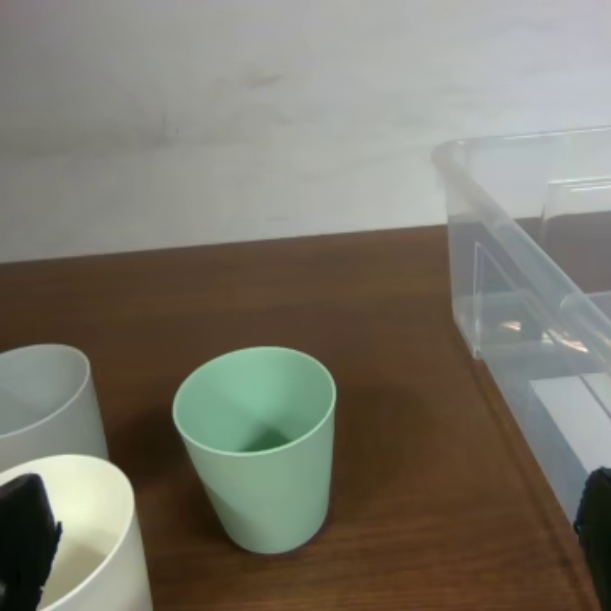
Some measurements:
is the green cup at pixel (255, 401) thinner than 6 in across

yep

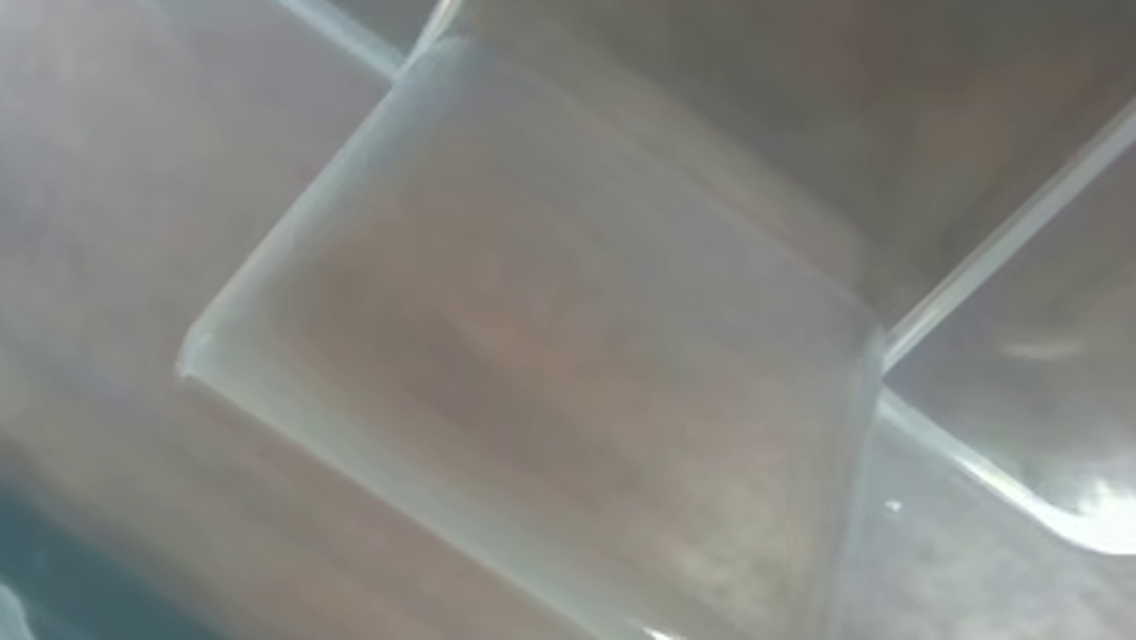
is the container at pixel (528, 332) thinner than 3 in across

nope

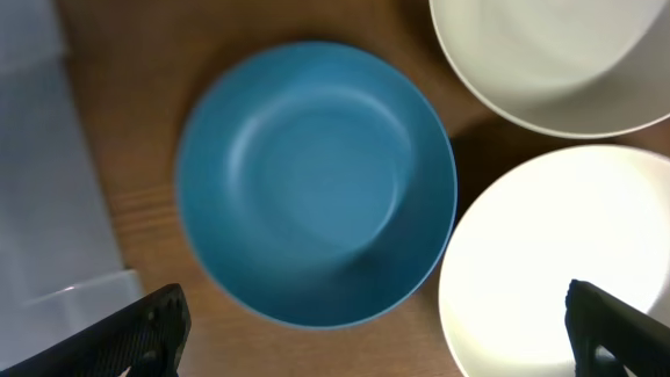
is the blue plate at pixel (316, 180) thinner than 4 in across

nope

